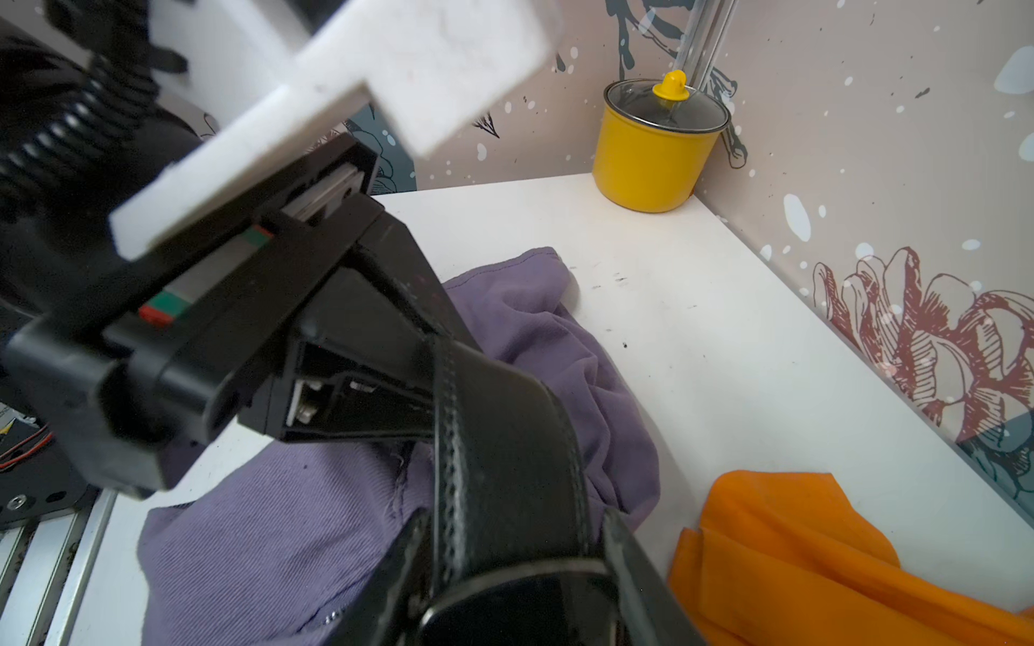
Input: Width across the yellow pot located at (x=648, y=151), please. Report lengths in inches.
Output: 6.3 in
